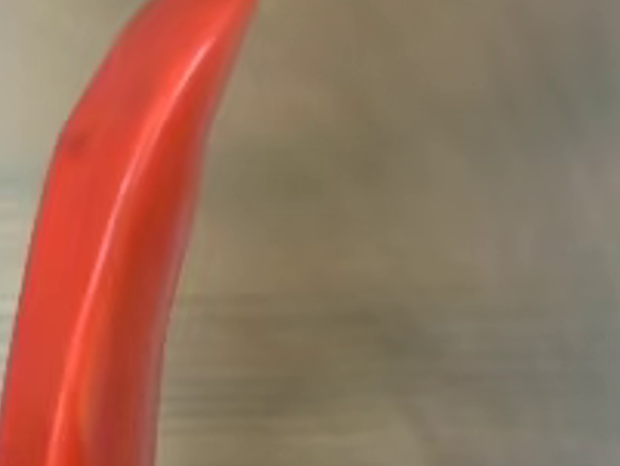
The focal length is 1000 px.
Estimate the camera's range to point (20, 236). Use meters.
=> 0.156 m
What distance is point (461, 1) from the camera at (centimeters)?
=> 15.0 cm
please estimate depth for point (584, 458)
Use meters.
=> 0.163 m
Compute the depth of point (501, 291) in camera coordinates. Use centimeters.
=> 15.8 cm
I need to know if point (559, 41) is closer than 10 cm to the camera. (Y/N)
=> N
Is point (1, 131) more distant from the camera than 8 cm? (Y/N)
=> Y
